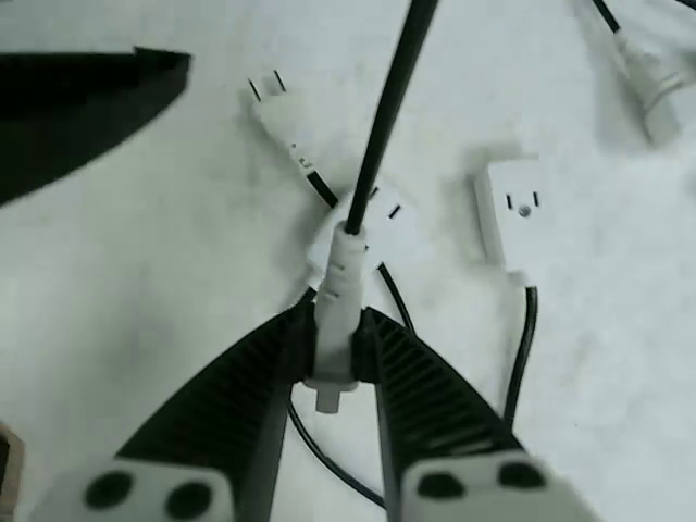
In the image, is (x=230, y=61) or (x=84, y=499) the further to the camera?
(x=230, y=61)

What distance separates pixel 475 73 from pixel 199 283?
169 mm

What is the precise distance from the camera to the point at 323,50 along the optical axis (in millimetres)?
248

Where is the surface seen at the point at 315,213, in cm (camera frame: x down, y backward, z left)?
(-1.9, -23.4, 1.2)

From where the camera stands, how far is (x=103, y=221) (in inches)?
9.08

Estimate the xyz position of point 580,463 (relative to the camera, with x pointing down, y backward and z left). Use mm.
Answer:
(93, -218, -105)

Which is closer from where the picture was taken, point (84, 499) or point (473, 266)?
point (84, 499)

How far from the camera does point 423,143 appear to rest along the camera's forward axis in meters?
0.240

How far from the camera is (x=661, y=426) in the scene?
22.1cm

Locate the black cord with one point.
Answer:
[372,163]

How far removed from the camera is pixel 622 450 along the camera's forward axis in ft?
0.720

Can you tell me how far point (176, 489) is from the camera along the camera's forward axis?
71mm

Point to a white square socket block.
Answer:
(375, 212)

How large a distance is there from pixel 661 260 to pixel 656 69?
0.290ft

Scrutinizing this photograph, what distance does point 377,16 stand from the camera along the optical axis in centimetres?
25.1

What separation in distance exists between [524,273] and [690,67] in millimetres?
145

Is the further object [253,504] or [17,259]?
[17,259]

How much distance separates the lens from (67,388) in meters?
0.219

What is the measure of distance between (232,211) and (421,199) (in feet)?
0.296
